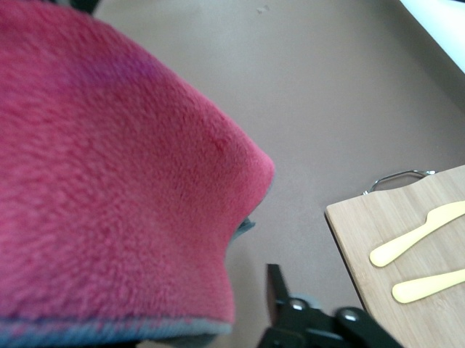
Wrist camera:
Q1. How much higher or lower than the tool line is the cloth at (131, 181), as seen by the wrist camera?
A1. up 66 mm

Q2. tcp to the wooden cutting board at (364, 221) along the approach axis, how far
A2. around 215 mm

Q3. sideways offset the cloth at (131, 181) vs gripper
A3. left 23 mm

